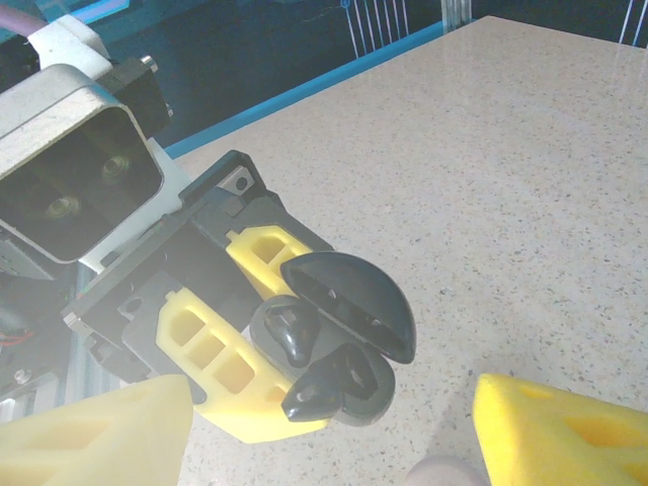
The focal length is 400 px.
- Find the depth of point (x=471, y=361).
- about 27.7 centimetres
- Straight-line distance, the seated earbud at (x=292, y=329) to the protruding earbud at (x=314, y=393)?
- about 2.2 centimetres
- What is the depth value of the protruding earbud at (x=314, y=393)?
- about 9.9 centimetres
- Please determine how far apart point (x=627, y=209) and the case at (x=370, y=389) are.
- about 33.9 centimetres
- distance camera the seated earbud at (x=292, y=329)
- about 11.6 centimetres
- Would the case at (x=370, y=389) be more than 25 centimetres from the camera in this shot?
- no
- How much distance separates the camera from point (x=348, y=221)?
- about 41.6 centimetres
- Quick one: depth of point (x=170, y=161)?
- about 16.0 centimetres
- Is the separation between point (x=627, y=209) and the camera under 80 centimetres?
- yes
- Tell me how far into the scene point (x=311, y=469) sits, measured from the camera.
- about 25.6 centimetres
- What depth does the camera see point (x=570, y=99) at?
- about 46.3 centimetres
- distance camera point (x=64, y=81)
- about 10.0 centimetres
